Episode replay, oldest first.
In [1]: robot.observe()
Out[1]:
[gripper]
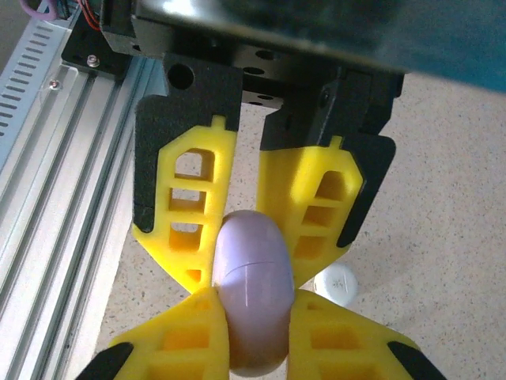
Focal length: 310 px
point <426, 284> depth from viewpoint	16 inches
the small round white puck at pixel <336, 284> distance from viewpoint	13 inches
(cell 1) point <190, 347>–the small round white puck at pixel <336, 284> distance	12 inches
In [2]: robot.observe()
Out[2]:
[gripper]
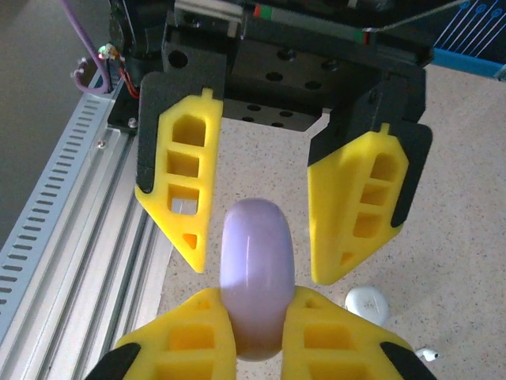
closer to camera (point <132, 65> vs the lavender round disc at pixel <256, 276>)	the lavender round disc at pixel <256, 276>
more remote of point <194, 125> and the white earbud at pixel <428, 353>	the white earbud at pixel <428, 353>
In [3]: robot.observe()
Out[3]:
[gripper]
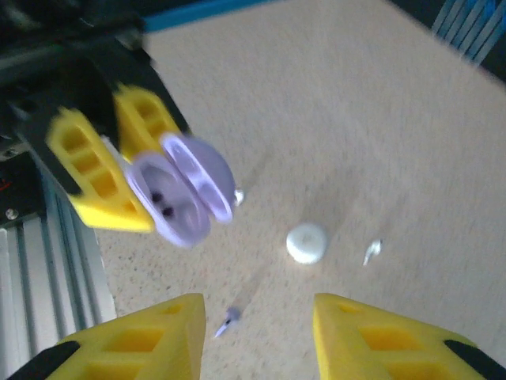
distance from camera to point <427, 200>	17 inches
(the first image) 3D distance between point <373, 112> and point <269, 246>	2 inches
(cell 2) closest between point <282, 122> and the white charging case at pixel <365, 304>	point <282, 122>
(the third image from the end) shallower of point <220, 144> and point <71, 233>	point <220, 144>
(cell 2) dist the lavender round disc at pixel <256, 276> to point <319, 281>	2 inches
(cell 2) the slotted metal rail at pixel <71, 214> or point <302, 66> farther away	the slotted metal rail at pixel <71, 214>
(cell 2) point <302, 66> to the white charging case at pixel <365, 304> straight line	12 inches
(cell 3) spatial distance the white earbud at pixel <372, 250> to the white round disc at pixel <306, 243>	3 inches
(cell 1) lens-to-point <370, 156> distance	4 inches
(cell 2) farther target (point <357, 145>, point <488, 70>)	point <488, 70>
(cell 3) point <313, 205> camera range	16 inches
